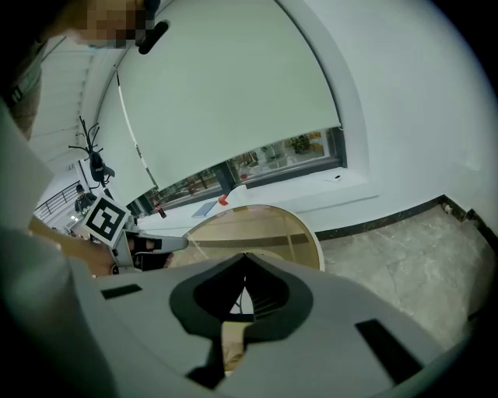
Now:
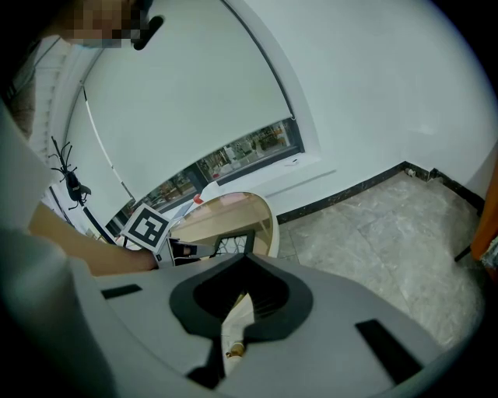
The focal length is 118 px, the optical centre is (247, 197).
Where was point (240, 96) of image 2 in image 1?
[285, 95]
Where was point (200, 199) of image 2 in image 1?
[225, 201]
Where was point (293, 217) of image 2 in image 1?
[322, 238]
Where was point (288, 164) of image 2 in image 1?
[329, 179]
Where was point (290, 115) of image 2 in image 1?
[338, 124]
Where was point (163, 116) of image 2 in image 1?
[197, 106]
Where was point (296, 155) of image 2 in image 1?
[337, 169]
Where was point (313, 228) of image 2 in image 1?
[342, 254]
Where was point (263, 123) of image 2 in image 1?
[304, 130]
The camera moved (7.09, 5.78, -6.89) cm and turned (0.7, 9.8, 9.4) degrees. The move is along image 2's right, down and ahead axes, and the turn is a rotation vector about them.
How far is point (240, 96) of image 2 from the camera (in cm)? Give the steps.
In image 1: (285, 95)
Lens distortion: too large to triangulate
Depth ≈ 61.9 cm
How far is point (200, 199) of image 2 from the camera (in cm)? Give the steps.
In image 1: (225, 201)
Lens distortion: small
Corrected for the turn = (225, 201) rotated by (-0.7, -9.8, -9.4) degrees = (204, 208)
Disparity in y = 208 - 199 = 9 px, too small to triangulate
Depth ≈ 86.6 cm
